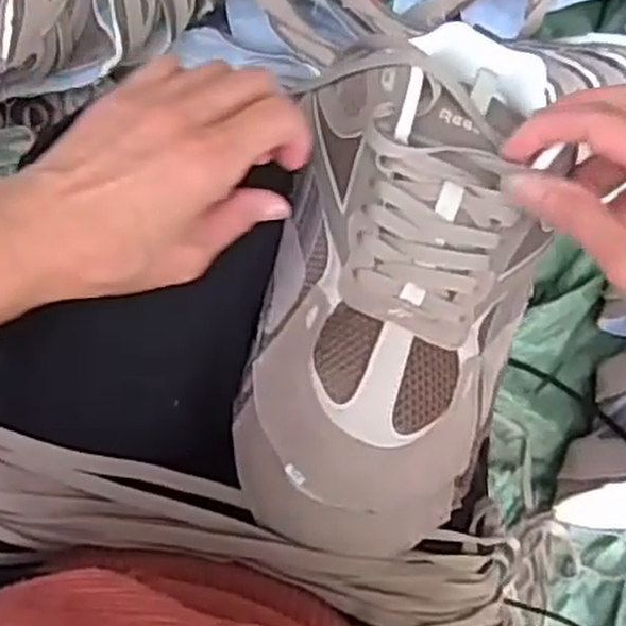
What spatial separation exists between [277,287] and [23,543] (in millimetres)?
172

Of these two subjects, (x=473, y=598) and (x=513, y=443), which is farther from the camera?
(x=513, y=443)

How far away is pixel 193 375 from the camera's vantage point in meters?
0.420

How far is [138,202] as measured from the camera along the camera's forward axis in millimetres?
313

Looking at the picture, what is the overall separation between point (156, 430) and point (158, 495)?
0.030 m

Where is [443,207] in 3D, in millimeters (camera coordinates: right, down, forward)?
(60, -51, 409)

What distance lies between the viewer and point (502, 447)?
82.9 centimetres

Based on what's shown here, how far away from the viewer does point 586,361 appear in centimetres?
86.2

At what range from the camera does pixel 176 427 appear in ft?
1.384

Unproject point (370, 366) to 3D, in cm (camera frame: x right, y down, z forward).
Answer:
(2.4, 2.2, 39.5)

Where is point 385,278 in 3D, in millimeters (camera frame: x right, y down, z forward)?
(32, -17, 406)

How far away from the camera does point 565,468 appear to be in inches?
33.14

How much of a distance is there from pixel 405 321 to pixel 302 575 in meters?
0.127

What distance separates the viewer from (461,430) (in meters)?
0.419

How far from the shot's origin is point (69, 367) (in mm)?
374

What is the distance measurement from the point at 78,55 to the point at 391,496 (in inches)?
16.28

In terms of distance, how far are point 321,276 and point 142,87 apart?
0.424 ft

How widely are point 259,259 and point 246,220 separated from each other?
0.244ft

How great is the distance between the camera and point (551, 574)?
0.854 metres
